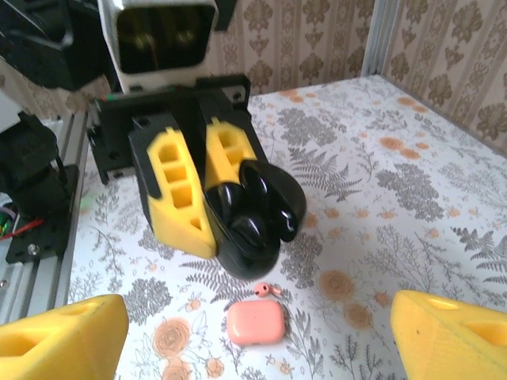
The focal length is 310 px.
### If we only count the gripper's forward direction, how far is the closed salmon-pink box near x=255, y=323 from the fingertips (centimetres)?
16

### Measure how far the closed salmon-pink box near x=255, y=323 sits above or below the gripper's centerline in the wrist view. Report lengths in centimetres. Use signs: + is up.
-19

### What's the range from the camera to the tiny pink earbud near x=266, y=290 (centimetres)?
35

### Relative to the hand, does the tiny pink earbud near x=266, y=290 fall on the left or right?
right

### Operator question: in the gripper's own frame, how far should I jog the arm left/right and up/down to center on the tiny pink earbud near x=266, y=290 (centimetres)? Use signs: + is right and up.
[1, -18]

